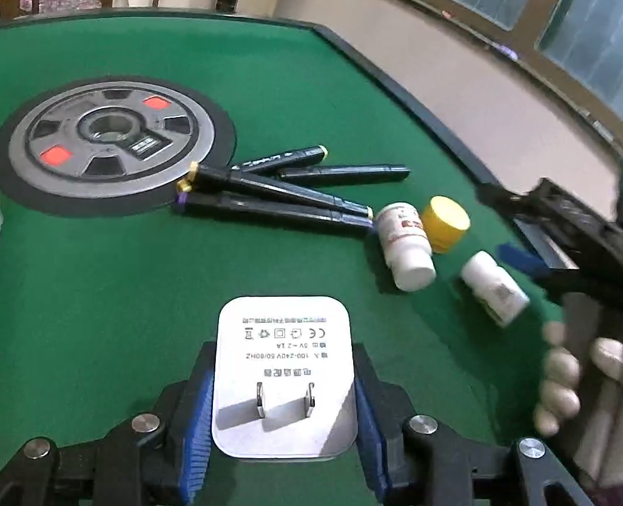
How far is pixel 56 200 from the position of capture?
22.0 centimetres

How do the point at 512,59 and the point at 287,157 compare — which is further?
the point at 512,59

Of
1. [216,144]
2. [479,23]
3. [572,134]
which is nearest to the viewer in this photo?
[216,144]

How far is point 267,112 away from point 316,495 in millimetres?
359

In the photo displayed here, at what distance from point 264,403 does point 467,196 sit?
1.264 ft

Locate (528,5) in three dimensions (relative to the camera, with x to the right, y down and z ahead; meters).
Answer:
(0.764, -0.837, 0.901)

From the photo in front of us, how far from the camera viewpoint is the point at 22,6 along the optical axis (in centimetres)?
92.0

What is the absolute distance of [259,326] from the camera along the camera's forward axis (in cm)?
10.4

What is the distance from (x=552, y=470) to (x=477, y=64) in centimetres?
131.4

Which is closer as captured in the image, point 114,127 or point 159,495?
point 159,495

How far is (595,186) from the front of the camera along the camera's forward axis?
0.821m

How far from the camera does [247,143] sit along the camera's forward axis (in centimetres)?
33.4

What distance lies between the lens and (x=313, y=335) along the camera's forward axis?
0.104m

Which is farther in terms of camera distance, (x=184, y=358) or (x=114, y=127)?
(x=114, y=127)

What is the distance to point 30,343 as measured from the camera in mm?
155

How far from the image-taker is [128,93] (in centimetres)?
33.1

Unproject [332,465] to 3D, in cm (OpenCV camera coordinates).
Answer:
(1.3, 11.1, 17.3)

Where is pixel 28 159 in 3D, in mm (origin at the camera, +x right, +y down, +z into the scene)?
(-230, -78, 234)

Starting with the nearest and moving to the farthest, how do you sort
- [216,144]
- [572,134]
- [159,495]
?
1. [159,495]
2. [216,144]
3. [572,134]

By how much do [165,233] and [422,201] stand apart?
0.248m

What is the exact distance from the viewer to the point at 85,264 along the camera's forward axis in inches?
7.86

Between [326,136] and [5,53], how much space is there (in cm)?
47.4

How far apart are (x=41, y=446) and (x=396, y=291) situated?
0.244 metres
